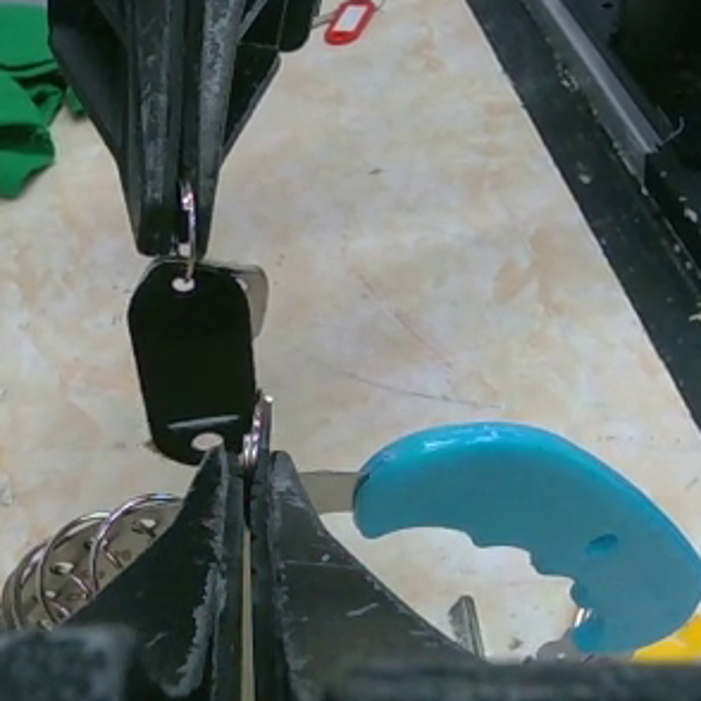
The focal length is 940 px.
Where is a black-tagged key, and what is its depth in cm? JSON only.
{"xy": [194, 332], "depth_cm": 16.9}
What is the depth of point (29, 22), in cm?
61.1
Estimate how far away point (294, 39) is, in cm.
22.0
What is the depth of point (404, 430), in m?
0.361
